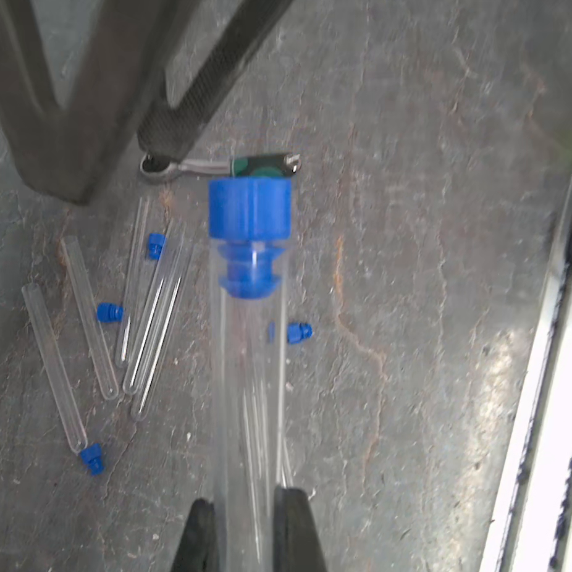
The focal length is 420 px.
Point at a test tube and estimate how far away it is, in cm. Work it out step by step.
Pixel: (82, 286)
Opposite edges: (68, 236), (112, 399)
Size in pixels = √((112 − 68)² + (399 − 236)²) = 169 px
Actual size ≈ 15.5 cm
Depth = focal length × actual size ÷ size in pixels = 420 × 15.5 ÷ 169 = 38.5 cm
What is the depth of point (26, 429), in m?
0.351
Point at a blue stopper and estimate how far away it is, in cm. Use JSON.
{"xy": [90, 456], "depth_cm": 32.2}
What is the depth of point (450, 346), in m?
0.322
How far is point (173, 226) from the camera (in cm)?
38.8
